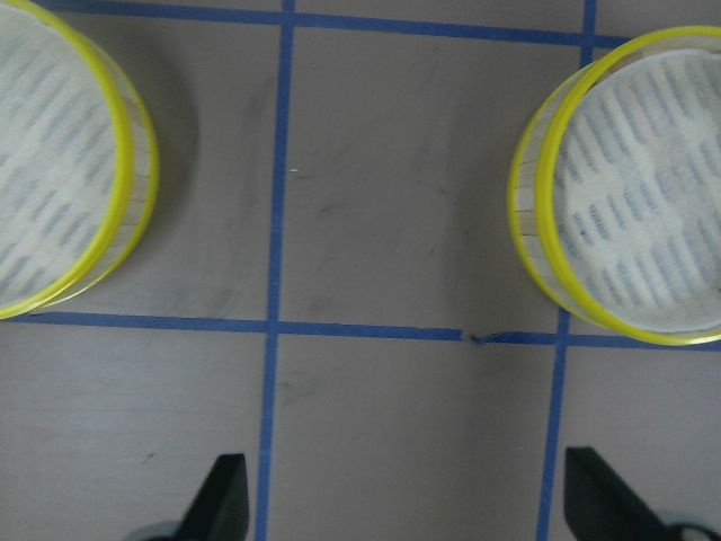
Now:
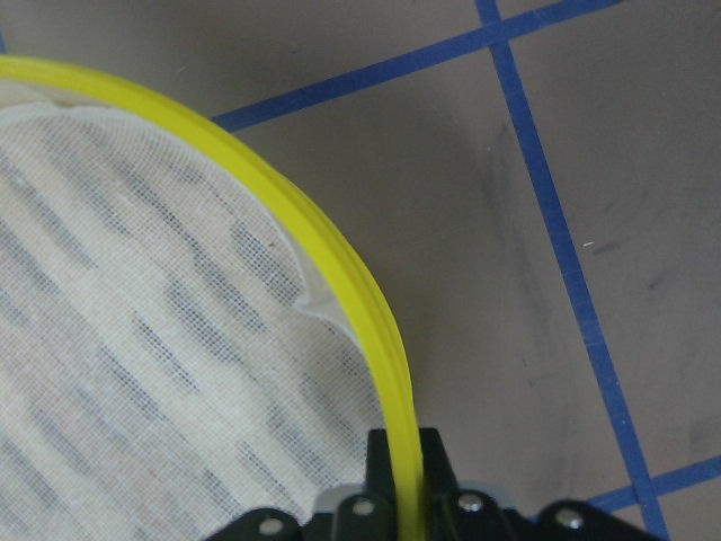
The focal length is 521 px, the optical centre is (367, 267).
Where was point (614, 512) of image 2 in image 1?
[250, 333]
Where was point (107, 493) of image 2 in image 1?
out of view
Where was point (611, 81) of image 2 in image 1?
[346, 78]
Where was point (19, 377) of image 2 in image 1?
out of view
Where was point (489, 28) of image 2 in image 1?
[285, 14]
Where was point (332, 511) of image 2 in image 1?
on the gripper
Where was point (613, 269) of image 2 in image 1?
[303, 191]
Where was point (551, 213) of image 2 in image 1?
[279, 143]
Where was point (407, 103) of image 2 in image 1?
[217, 40]
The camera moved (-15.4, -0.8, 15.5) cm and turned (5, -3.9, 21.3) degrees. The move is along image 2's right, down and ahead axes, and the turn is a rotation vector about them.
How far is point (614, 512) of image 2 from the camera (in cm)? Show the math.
In image 1: (250, 333)
Lens distortion: small
With the camera's turn undone = (250, 333) rotated by (-5, 3.9, -21.3) degrees = (325, 410)
Disparity in x = 325 - 614 = -289 px
Pixels from centre = 325 - 367 = -42 px
Depth = (focal length * move right - pixels from centre * move ahead) / disparity = (521 * (-15.4) - (-42) * 15.5) / (-289) = (-8023.4 - (-651)) / (-289) = -7372.4 / (-289) = 25.5 cm
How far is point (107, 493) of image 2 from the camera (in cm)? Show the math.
In image 1: out of view, so can't triangulate
Estimated depth ≈ 17.4 cm
